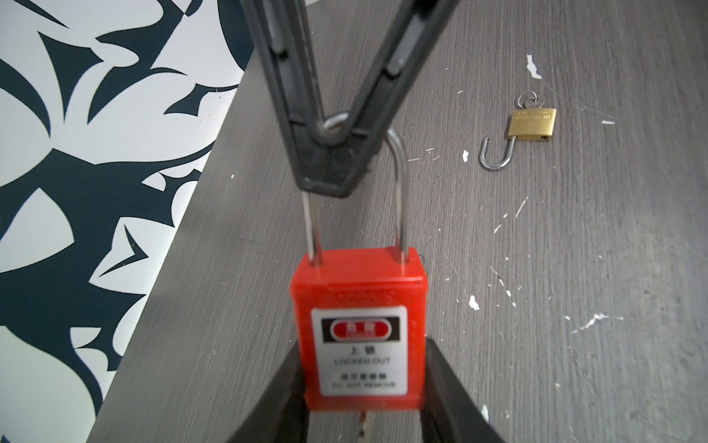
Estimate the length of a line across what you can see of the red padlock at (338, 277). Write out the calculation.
Actual size ≈ 3.9 cm
Opposite edges: (290, 284), (422, 266)
Size in the image = √((422 - 290)² + (284 - 266)²) = 133 px
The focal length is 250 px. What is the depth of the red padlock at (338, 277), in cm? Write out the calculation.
Distance = focal length · actual size / size in the image = 250 · 3.9 / 133 = 7.3 cm
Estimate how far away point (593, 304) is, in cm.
17.9
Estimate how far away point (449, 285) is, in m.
0.225
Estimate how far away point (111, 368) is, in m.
0.430
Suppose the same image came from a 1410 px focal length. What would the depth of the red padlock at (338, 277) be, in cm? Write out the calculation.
Distance = focal length · actual size / size in the image = 1410 · 3.9 / 133 = 41.3 cm
